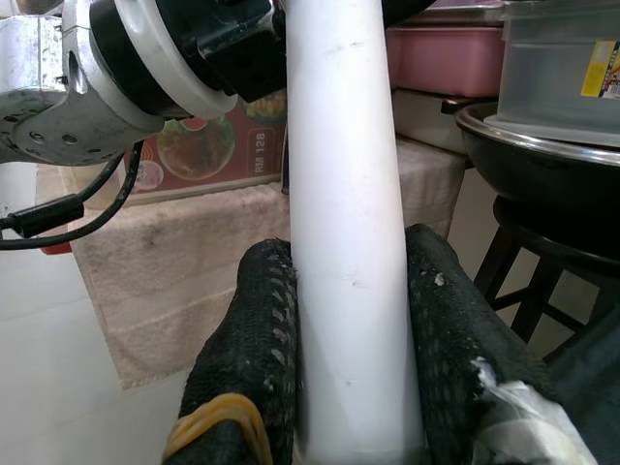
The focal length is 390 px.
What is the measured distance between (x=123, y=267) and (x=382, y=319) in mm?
412

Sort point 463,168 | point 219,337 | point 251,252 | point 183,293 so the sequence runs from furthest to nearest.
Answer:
point 463,168 > point 183,293 > point 251,252 > point 219,337

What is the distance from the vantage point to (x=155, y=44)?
11.3 cm

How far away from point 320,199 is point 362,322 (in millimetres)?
27

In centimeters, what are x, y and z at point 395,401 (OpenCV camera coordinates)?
(1.5, 3.1, 7.0)

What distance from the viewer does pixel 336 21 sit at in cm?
8.6

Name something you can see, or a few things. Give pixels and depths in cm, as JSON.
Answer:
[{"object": "beige mat", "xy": [164, 280], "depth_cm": 45.5}, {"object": "white tube", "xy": [343, 223], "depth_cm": 8.0}]

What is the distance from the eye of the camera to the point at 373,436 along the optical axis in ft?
0.223

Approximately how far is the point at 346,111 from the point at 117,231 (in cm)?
38.4

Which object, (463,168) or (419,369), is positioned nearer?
(419,369)

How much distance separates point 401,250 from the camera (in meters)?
0.082

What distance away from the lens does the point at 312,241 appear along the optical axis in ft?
0.268

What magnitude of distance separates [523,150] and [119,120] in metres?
0.413

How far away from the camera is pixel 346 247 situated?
0.078m

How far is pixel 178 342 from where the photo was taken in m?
0.498

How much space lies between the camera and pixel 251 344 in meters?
0.060

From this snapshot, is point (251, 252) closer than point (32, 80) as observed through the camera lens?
Yes

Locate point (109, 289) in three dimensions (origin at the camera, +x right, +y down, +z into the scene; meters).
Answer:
(-0.221, 0.068, 0.424)
